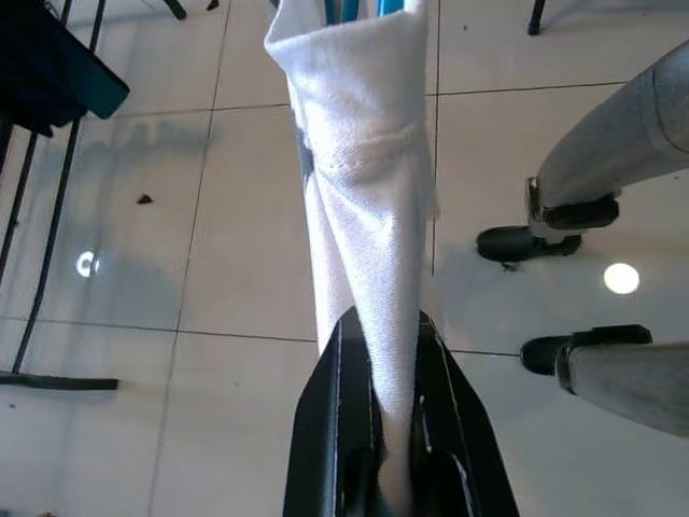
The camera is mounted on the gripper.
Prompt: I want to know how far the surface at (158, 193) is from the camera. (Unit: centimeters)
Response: 99.3 cm

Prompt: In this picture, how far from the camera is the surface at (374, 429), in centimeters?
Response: 6.7 cm

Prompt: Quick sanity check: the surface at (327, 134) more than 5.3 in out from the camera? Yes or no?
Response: no

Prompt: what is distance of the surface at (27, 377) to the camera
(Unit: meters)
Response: 0.823 m

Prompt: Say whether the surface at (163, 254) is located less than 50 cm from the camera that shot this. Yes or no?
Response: no

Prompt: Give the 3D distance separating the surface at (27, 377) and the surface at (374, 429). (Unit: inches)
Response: 39.2 in

